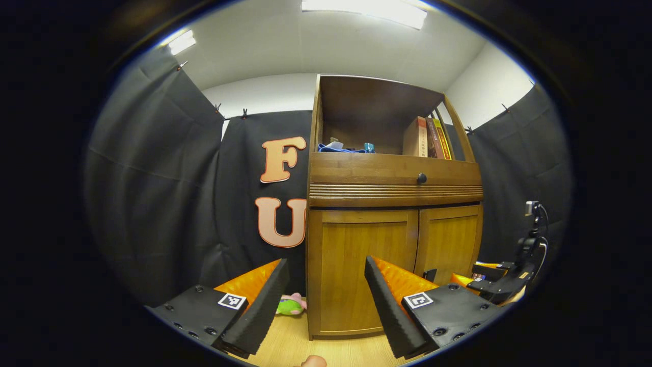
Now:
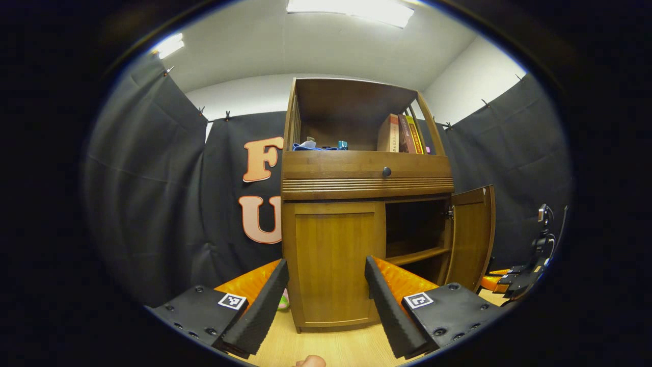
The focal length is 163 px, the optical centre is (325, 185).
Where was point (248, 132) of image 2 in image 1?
[266, 131]
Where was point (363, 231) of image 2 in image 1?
[394, 241]
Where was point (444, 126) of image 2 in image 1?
[466, 131]
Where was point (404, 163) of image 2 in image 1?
[438, 169]
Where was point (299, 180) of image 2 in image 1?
[328, 185]
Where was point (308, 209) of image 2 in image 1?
[338, 217]
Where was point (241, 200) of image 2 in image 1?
[258, 201]
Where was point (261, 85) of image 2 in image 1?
[278, 85]
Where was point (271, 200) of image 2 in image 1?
[289, 202]
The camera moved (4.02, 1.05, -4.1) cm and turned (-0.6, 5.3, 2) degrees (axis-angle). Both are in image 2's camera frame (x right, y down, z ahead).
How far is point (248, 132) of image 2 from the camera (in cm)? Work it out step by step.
Same point in image 1: (266, 131)
Lens distortion: too large to triangulate
Depth: about 102.7 cm
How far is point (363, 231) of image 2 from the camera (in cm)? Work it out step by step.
Same point in image 1: (394, 241)
Lens distortion: too large to triangulate
Depth: about 41.1 cm
